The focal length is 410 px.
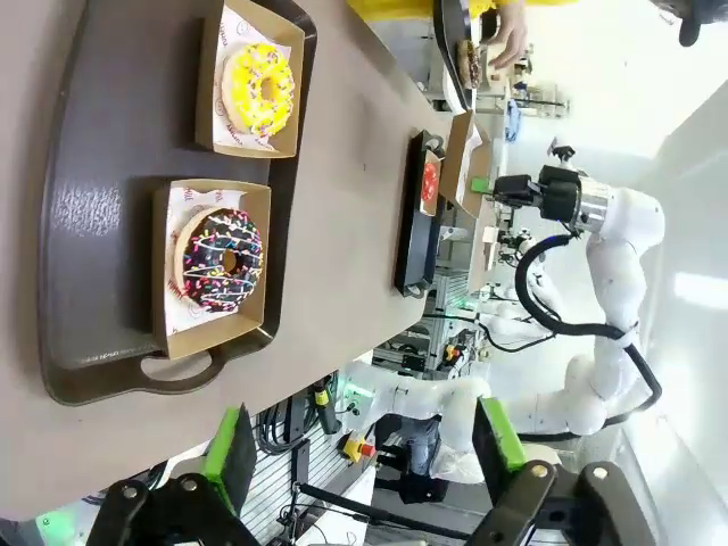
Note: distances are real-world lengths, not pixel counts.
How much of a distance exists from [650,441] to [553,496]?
12.230 feet

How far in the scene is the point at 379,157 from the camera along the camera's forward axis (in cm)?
73.2

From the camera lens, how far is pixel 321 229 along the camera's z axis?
581 millimetres

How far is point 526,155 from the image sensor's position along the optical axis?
449.9 centimetres

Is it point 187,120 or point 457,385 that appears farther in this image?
point 457,385

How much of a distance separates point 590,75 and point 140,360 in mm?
5276

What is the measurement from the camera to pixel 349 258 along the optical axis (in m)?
0.683

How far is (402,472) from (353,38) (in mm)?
3298

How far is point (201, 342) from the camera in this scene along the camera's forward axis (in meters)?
0.347

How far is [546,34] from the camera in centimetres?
412.9

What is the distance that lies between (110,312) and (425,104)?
0.888 metres

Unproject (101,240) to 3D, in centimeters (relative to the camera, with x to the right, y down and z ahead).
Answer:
(-19.6, -2.8, 26.5)

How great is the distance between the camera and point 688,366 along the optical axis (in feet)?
7.806

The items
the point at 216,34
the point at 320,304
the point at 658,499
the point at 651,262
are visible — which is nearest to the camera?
the point at 216,34

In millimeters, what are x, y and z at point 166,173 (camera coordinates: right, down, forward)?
(-165, -88, 313)

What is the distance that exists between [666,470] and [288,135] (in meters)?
3.370

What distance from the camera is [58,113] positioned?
208 mm

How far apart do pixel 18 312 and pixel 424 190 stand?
2.678 ft

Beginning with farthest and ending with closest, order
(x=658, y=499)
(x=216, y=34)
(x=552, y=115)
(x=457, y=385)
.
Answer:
(x=552, y=115)
(x=658, y=499)
(x=457, y=385)
(x=216, y=34)

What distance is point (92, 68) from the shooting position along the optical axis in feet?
0.732

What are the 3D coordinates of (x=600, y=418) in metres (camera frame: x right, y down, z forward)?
(0.487, 0.287, 0.714)

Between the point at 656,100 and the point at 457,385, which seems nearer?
the point at 457,385

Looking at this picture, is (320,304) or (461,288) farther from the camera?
(461,288)
